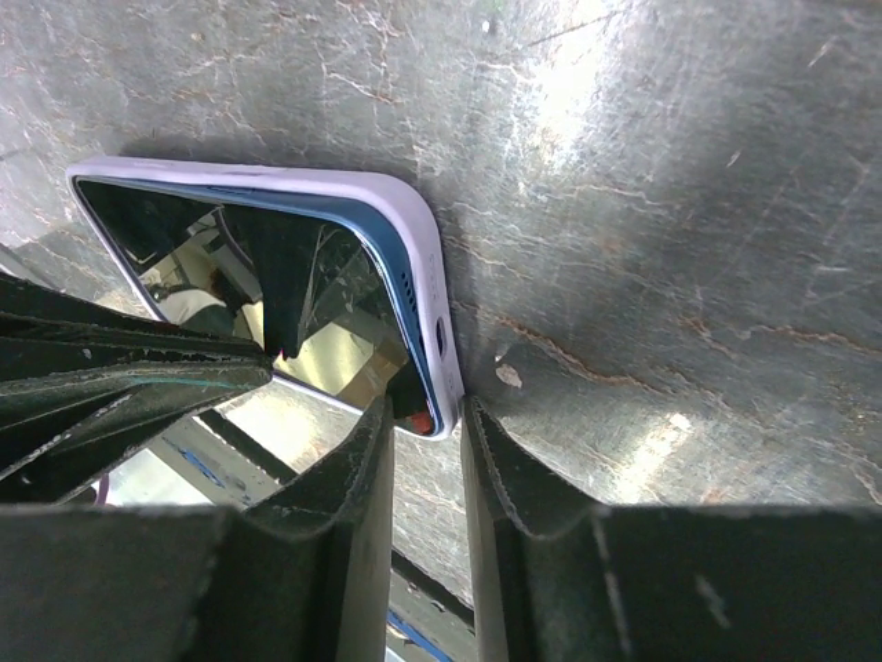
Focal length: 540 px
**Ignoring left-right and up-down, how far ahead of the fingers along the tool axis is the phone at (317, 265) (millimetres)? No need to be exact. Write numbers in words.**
Seventeen millimetres.

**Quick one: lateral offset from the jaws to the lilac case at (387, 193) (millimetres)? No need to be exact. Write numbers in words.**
Nine millimetres to the left.

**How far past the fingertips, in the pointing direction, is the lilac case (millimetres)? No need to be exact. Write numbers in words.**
Fifteen millimetres.

